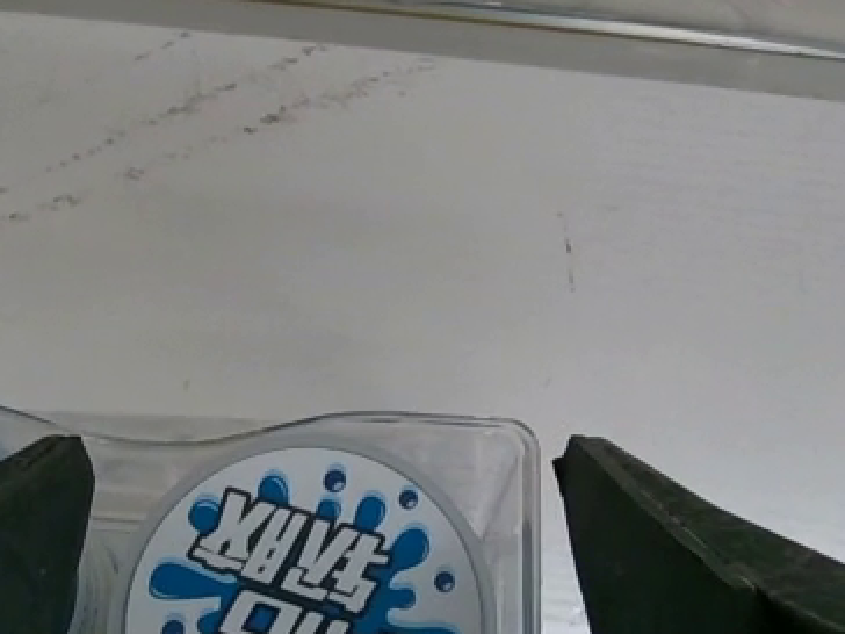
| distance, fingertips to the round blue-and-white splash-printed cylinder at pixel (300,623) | 3 centimeters. |
